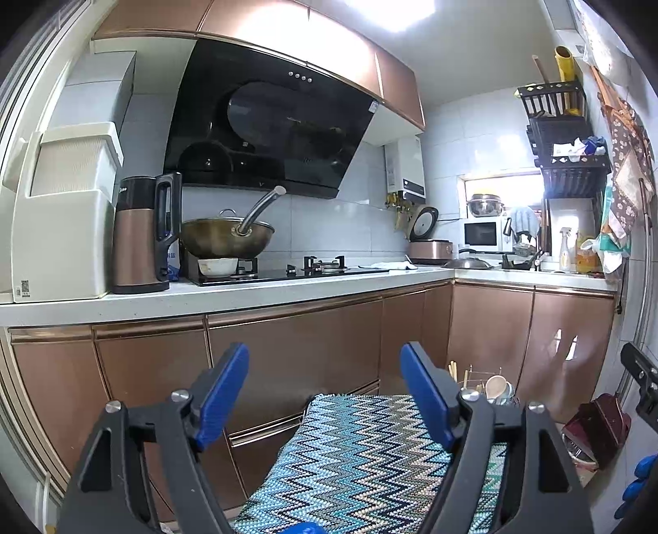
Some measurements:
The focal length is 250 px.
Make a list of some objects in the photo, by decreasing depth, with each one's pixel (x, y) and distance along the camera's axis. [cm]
1. rice cooker: [422, 249]; 163.5 cm
2. white water heater: [405, 170]; 159.5 cm
3. white microwave: [489, 234]; 145.0 cm
4. black gas stove: [247, 270]; 88.4 cm
5. black range hood: [244, 117]; 72.3 cm
6. white bowl: [221, 267]; 61.3 cm
7. brown electric kettle: [148, 217]; 44.0 cm
8. white bowl: [496, 385]; 42.1 cm

